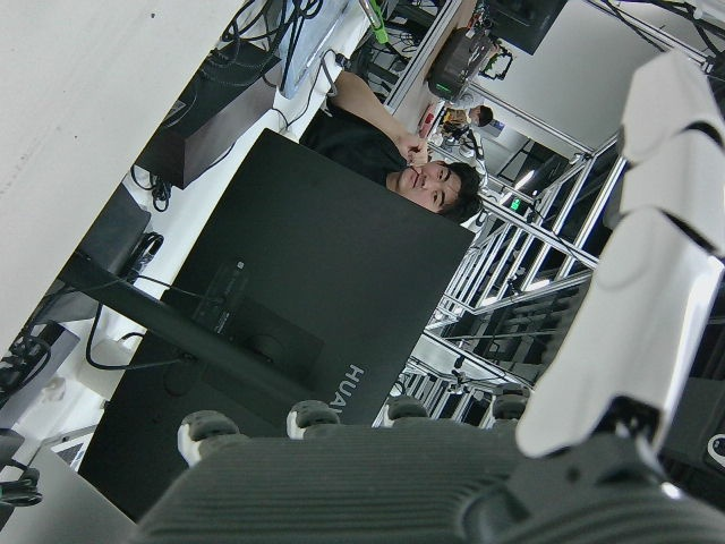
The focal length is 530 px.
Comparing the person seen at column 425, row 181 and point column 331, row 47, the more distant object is the person seen at column 425, row 181.
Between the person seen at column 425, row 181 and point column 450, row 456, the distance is 1511 millimeters.
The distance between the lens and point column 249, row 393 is 657 millimeters.
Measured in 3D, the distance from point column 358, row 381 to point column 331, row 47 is 760 millimeters.
